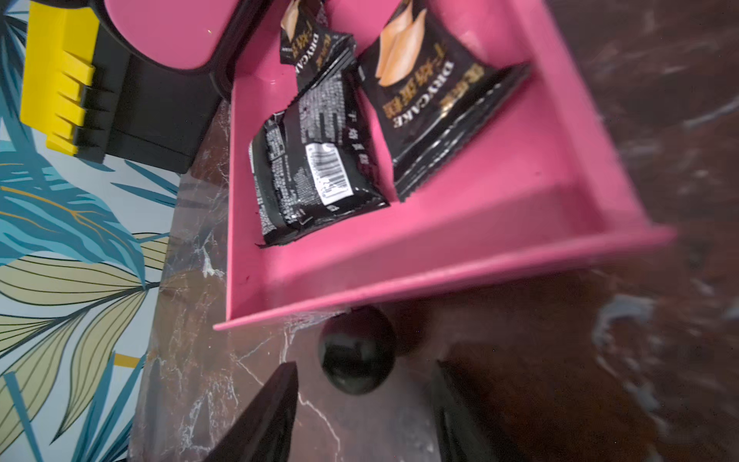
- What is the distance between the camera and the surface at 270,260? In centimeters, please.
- about 17.1 centimeters
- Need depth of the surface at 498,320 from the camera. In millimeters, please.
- about 90 millimeters
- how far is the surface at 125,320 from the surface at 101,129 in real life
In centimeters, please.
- about 31.4 centimeters
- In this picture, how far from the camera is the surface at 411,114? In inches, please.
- about 3.8 inches
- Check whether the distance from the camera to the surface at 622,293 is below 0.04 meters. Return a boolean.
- false
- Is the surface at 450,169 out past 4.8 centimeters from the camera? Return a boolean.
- true
